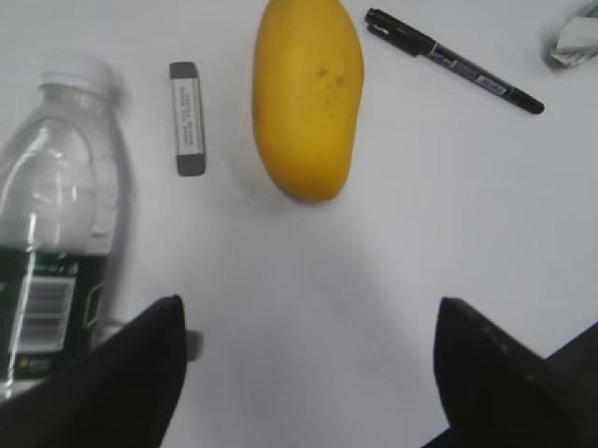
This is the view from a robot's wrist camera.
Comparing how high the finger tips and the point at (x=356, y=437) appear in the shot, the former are higher.
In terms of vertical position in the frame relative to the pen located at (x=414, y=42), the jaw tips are further down.
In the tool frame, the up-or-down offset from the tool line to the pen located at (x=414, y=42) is 6.8 cm up.
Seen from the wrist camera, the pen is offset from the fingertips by 7.1 cm to the right.
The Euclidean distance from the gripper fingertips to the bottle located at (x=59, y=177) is 15.2 cm.
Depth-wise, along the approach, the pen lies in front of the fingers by 22.0 cm.
